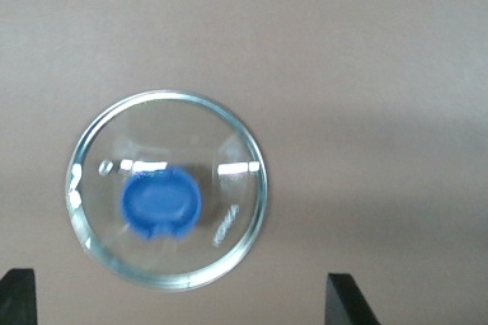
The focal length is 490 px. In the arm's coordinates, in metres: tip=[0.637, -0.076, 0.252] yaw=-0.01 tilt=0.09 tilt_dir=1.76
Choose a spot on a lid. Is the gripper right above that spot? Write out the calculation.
Lid: at (167, 182)
Where the gripper would land: (206, 185)
Error right in the picture ≈ -0.027 m
Error up in the picture ≈ 0.011 m
Picture right, in the arm's axes = (cos(yaw), sin(yaw)) = (cos(-0.01), sin(-0.01)) = (1.000, -0.010)
Picture up, in the arm's axes = (-sin(yaw), cos(yaw)) = (0.010, 1.000)
Move = error right × picture right + error up × picture up = -0.027 × (1.000, -0.010) + 0.011 × (0.010, 1.000) = (-0.027, 0.011) m
Goal = tip + move = (0.637, -0.076) + (-0.027, 0.011) = (0.610, -0.065) m
Distance to move = √((-0.027)² + 0.011²) = 0.029 m
Lined up (within 0.02 m)? 0.029 ≥ 0.02, so no
